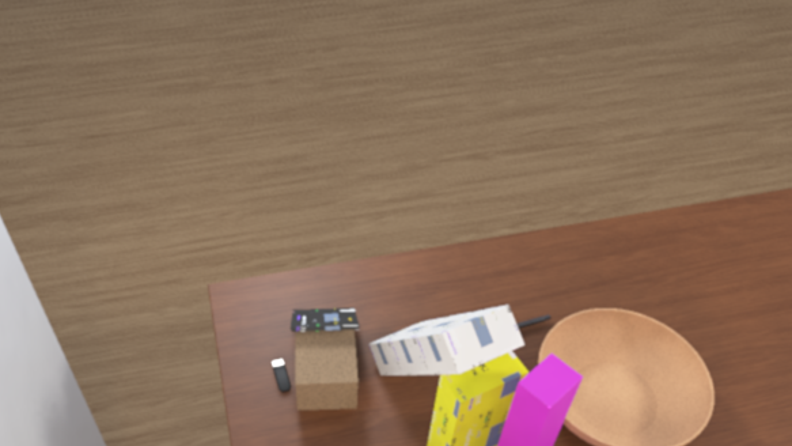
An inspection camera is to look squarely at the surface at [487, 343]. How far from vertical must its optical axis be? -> 36 degrees
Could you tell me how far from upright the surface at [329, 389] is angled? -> 2 degrees
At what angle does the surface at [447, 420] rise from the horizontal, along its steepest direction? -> 90 degrees
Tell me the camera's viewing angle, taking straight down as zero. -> 45 degrees
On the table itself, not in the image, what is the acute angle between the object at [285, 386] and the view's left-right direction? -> 71 degrees
